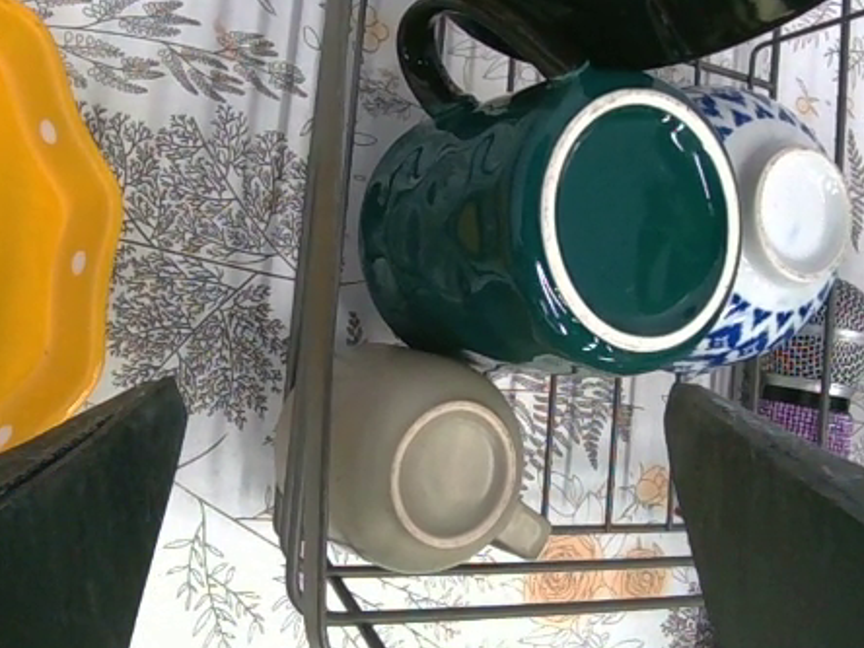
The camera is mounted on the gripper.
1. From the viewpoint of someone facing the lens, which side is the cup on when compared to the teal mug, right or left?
right
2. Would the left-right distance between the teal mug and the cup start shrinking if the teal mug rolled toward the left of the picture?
yes
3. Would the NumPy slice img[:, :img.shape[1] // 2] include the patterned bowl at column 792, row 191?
no
